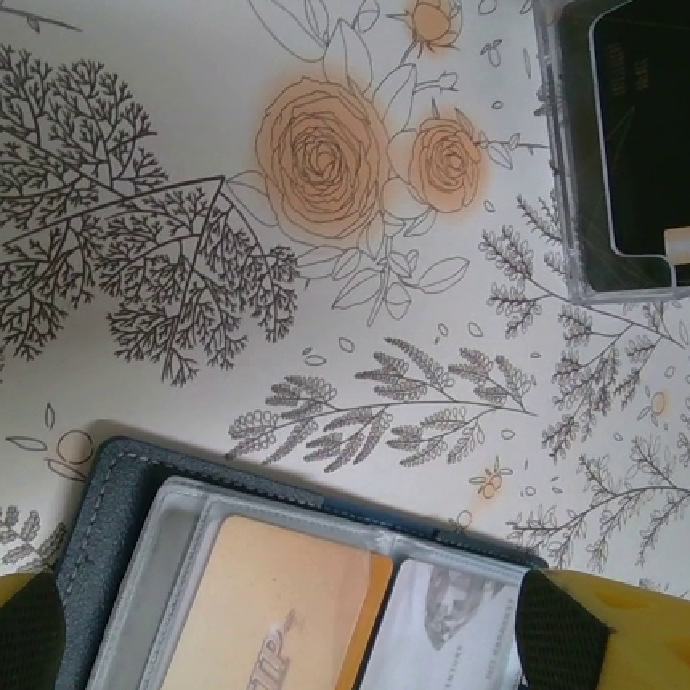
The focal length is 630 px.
<question>What left/right and up/down correction puts the tan card located at [271, 644] dead ahead of the jaws?</question>
<answer>Left 0.1 in, down 1.9 in</answer>
<question>What forward distance along the gripper's pointing direction separates the fingertips from the grey card located at [438, 660]?</question>
<answer>2.1 in</answer>
<question>Give the distance from the end effector fingertips to the holder located at [103, 515].</question>
<answer>2.0 in</answer>
